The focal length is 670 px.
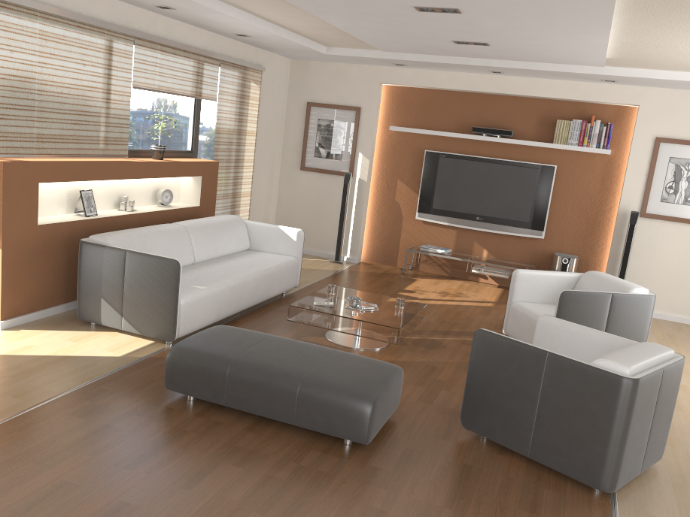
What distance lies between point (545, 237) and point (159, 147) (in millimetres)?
4651

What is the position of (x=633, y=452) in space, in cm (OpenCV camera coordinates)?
(146, 99, 341)

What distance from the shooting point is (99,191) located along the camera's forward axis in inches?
231

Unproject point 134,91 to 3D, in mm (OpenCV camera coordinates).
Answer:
(-1977, -1570, 6231)

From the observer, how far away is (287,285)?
21.3 feet

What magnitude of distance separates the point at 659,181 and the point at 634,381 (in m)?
4.90

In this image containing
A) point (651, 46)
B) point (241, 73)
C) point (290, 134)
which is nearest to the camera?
point (651, 46)

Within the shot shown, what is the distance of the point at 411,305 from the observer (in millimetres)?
5630

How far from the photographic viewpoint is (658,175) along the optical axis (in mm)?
7433

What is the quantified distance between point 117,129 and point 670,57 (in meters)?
4.76

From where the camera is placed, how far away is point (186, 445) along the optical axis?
3.40 m

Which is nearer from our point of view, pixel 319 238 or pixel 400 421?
pixel 400 421

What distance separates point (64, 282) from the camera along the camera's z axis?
5.28m

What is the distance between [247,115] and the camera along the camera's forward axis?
780 centimetres

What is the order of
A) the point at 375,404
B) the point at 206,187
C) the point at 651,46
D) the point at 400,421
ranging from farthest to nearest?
the point at 206,187
the point at 651,46
the point at 400,421
the point at 375,404

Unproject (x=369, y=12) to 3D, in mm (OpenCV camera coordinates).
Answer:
(170, -1752, 4768)

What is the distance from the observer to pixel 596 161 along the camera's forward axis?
7.87m

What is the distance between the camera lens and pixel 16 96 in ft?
15.2

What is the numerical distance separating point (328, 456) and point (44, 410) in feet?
5.15

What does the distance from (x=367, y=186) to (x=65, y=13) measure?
177 inches

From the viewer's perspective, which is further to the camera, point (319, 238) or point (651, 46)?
point (319, 238)

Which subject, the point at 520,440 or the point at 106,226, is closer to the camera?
the point at 520,440

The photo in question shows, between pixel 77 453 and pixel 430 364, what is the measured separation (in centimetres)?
275
